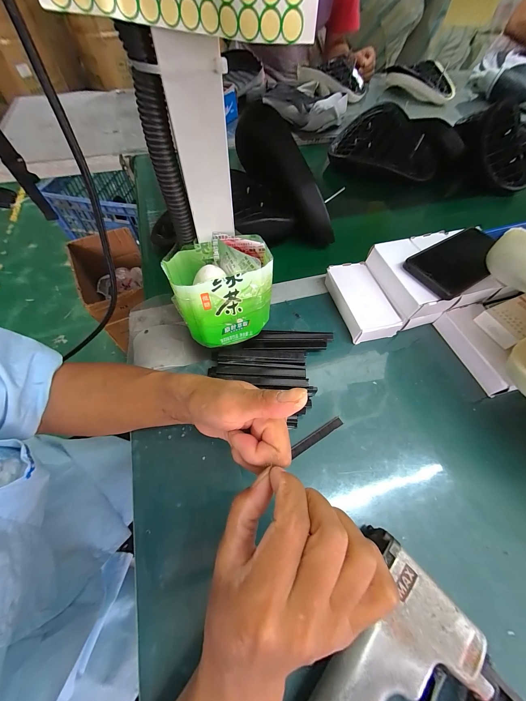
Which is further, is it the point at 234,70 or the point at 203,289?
the point at 234,70

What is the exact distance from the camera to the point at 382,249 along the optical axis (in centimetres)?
37.0

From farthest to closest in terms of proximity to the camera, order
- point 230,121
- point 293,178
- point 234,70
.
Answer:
point 234,70
point 230,121
point 293,178

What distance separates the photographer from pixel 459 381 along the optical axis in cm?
33.3

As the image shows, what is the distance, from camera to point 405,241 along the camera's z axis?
1.249ft

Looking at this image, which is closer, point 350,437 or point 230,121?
point 350,437

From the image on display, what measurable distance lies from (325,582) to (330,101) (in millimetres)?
1106

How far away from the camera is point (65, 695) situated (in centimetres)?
26.3

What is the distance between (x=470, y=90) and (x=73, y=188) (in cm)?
194.6

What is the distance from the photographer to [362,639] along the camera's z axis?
0.612ft

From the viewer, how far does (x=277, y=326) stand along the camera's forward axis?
363 millimetres

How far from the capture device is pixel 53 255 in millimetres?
1574

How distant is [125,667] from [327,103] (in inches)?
49.79

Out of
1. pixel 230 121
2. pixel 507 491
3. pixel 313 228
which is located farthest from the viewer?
pixel 230 121

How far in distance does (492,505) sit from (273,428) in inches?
10.70

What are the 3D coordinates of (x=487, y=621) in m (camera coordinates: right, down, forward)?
(0.192, 0.232, 0.213)

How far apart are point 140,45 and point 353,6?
1821mm

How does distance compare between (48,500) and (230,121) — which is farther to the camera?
(230,121)

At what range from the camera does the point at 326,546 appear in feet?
0.389

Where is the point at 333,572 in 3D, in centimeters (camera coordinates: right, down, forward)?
(3.3, 10.4, 11.6)

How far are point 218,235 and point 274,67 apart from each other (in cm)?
155.1

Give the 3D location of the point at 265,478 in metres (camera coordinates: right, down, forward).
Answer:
(0.002, 0.082, 0.159)

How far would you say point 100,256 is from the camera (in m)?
1.059
